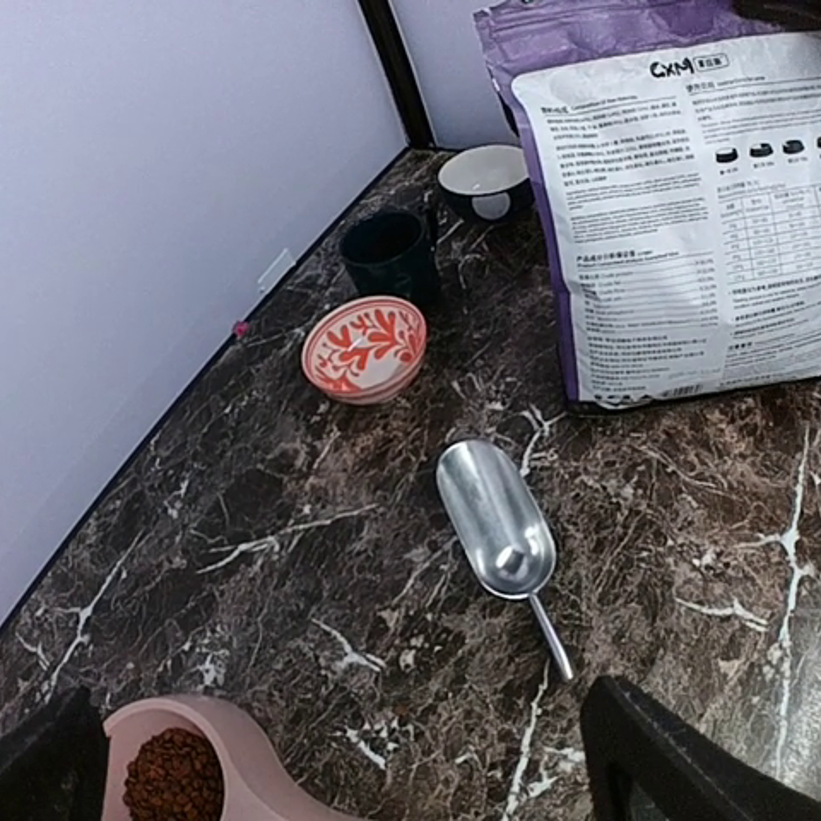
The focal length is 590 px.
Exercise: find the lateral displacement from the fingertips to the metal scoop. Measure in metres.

right 0.108 meters

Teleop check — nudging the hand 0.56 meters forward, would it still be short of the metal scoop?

no

